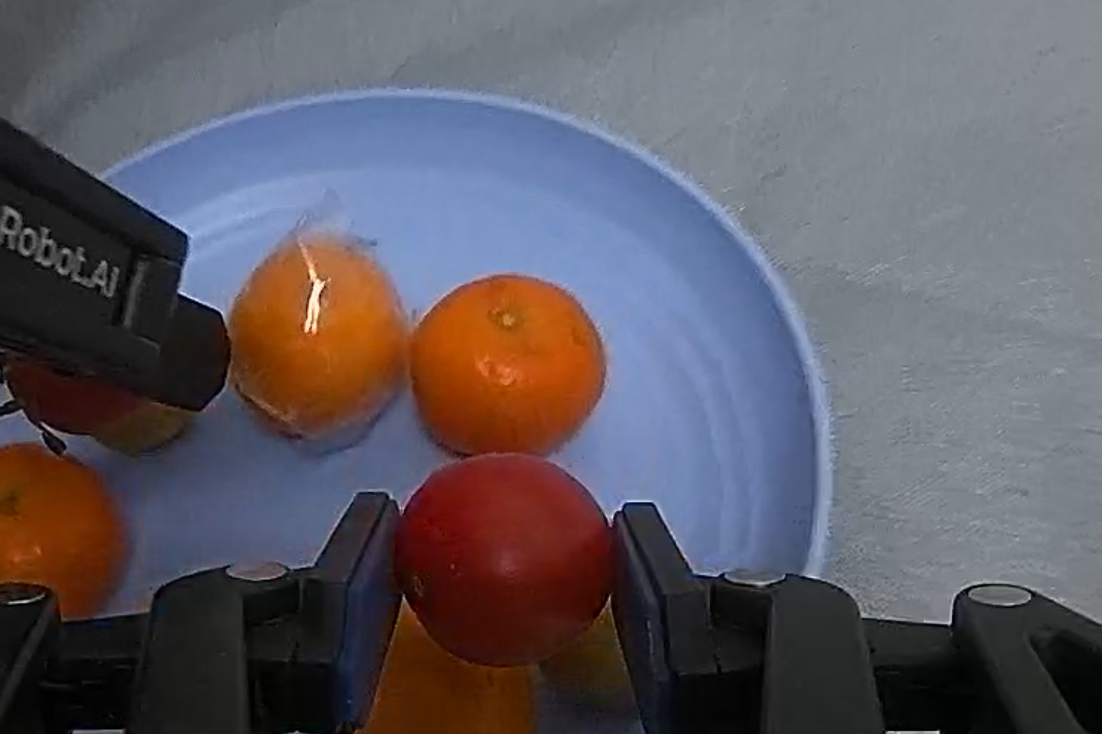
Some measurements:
Q: The red tomato near x=499, y=543 less wide than 0.012 metres?
A: Nope.
Q: Is the blue plate or is the red tomato near x=499, y=543 the farther one from the camera?
A: The blue plate.
Q: How far is the blue plate near x=713, y=428 from the red tomato near x=499, y=543? (Unit: metres)
A: Around 0.095 metres.
